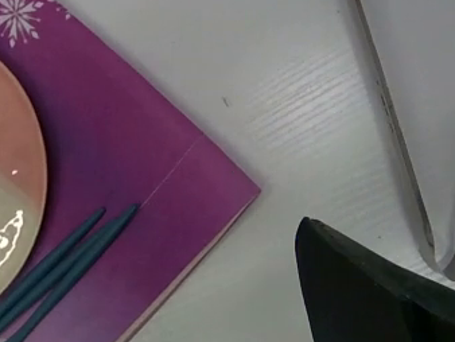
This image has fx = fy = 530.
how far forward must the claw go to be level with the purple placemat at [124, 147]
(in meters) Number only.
0.141
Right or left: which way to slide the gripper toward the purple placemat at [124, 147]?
left
